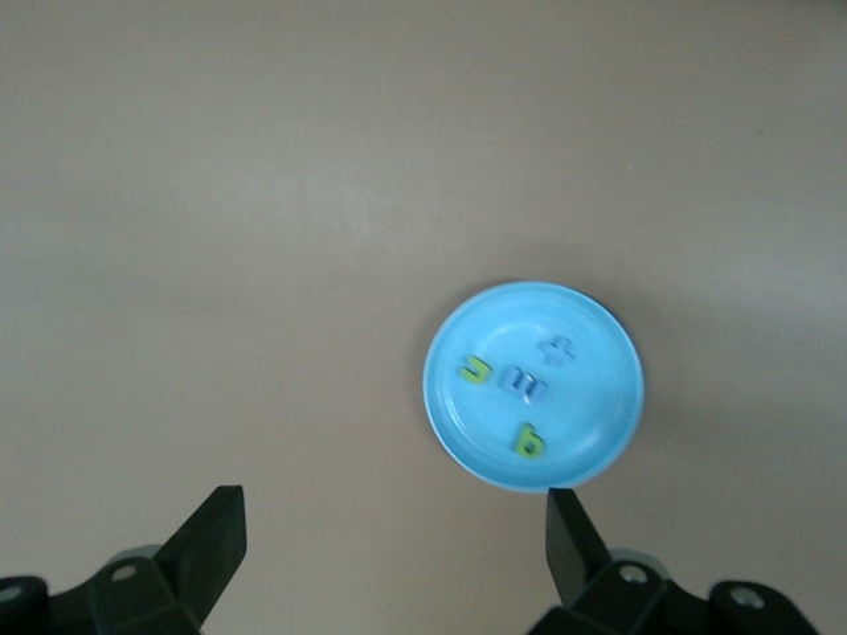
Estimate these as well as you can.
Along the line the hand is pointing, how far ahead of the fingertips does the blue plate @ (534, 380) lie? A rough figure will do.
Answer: 33 cm
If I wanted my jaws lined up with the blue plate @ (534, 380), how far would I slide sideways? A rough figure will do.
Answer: 11 cm to the right
